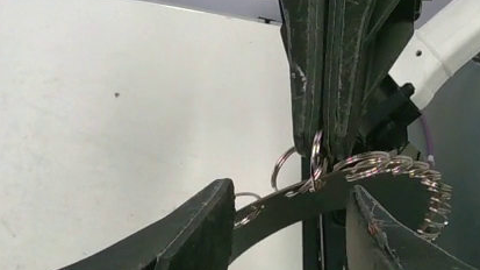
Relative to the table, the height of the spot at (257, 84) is 0.0 inches.
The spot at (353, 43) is 14.8 inches above the table.
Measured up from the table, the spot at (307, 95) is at 14.1 inches.
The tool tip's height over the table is 13.2 inches.
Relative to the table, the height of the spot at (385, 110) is 5.5 inches.
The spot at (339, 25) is 14.9 inches above the table.
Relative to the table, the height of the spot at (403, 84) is 6.3 inches.
